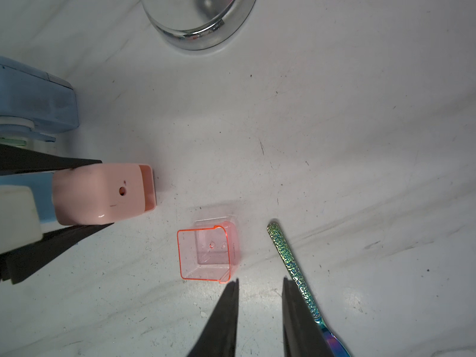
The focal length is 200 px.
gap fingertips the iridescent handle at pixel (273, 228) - 12.6 centimeters
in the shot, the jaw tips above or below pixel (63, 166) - below
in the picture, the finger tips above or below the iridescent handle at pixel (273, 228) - below
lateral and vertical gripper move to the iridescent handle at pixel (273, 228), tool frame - 1.3 centimeters to the right; 5.7 centimeters down
